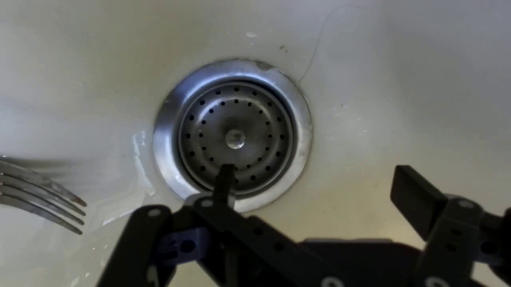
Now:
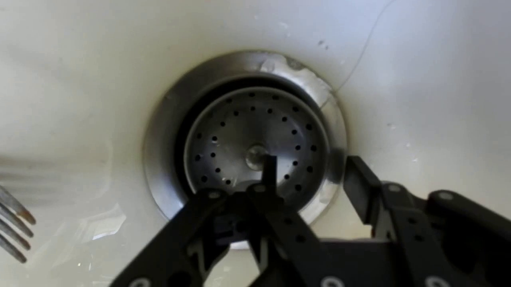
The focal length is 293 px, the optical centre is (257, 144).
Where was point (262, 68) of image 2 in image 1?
[237, 73]
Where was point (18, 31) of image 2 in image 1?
[50, 65]
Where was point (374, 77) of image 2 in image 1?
[325, 69]
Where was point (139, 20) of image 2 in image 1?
[139, 46]
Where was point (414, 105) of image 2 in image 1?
[359, 88]
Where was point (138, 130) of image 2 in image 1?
[147, 129]
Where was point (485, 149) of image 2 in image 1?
[418, 116]
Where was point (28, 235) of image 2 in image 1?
[82, 215]
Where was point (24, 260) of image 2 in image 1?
[80, 233]
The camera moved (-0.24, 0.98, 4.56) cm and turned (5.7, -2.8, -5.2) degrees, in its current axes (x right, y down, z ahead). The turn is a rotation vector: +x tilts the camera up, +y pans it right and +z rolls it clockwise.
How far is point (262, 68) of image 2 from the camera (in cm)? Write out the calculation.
In image 1: (237, 73)
Lens distortion: small
Corrected for the turn = (237, 73) rotated by (-5.7, 2.8, 5.2) degrees = (257, 102)
Shift in y = 102 - 68 = 34 px
Pixels from centre = 102 - 144 = -42 px
Depth = (focal length × move down - pixels from centre × move ahead) / shift = (293 × 0.98 - (-42) × 4.56) / 34 = (287.14 - (-191.52)) / 34 = 478.66 / 34 = 14.1 cm
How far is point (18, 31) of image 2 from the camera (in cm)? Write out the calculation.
In image 1: (50, 65)
Lens distortion: small
Corrected for the turn = (50, 65) rotated by (-5.7, 2.8, 5.2) degrees = (81, 81)
Shift in x = 81 - 18 = 63 px
Pixels from centre = 81 - 257 = -176 px
Depth = (focal length × move right - pixels from centre × move ahead) / shift = (293 × (-0.24) - (-176) × 4.56) / 63 = (-70.32 - (-802.56)) / 63 = 732.24 / 63 = 11.6 cm
